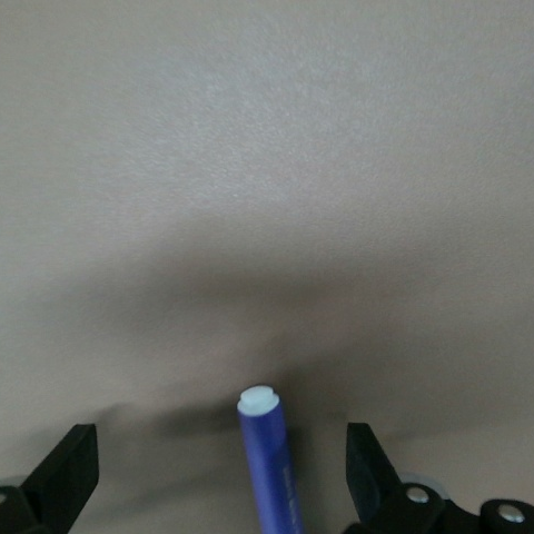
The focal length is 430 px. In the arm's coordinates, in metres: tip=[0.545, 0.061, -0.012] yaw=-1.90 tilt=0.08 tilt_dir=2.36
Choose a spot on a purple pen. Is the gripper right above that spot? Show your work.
Purple pen: at (268, 468)
Going straight down, the gripper lands at: (222, 434)
Offset right in the picture ≈ 0.017 m
Offset up in the picture ≈ -0.004 m
Picture right, in the arm's axes = (cos(yaw), sin(yaw)) = (cos(-1.90), sin(-1.90)) = (-0.323, -0.946)
Picture up, in the arm's axes = (-sin(yaw), cos(yaw)) = (0.946, -0.323)
Move = offset right × picture right + offset up × picture up = 0.017 × (-0.323, -0.946) + (-0.004) × (0.946, -0.323) = (-0.009, -0.015) m
Target = tip + move = (0.545, 0.061) + (-0.009, -0.015) = (0.536, 0.046) m
Length of the move = √((-0.009)² + (-0.015)²) = 0.017 m
Lined up (within 0.02 m)? 0.017 < 0.02, so yes
